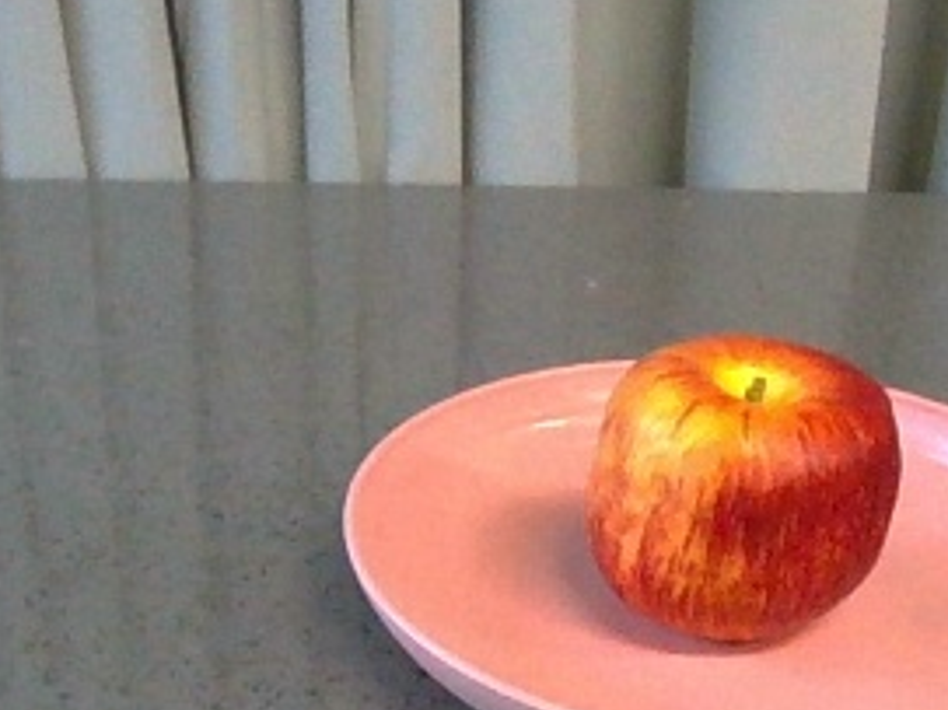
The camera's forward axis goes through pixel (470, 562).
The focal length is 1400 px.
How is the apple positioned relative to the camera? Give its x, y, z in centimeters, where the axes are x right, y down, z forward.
(5.7, -1.2, 29.5)
